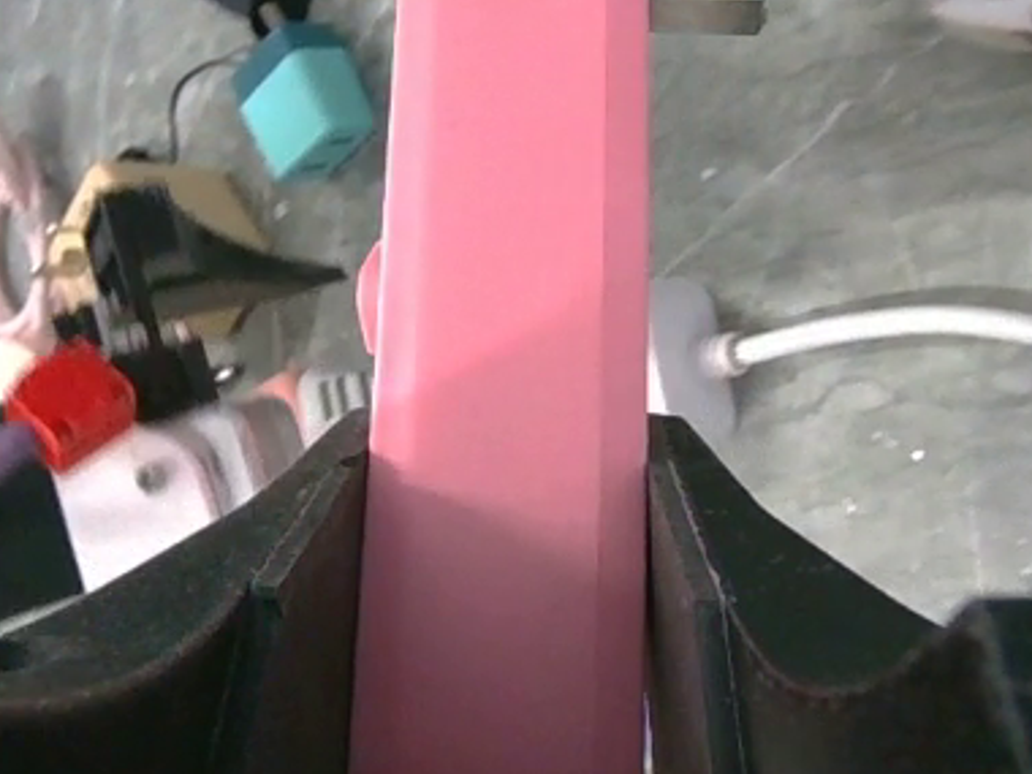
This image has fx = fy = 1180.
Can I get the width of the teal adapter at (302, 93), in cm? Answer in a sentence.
Edge to edge, the teal adapter at (302, 93) spans 4.6 centimetres.

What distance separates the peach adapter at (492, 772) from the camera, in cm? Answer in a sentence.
The range from the camera to the peach adapter at (492, 772) is 11.4 centimetres.

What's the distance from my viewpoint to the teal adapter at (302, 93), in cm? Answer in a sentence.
The teal adapter at (302, 93) appears at a camera distance of 40.9 centimetres.

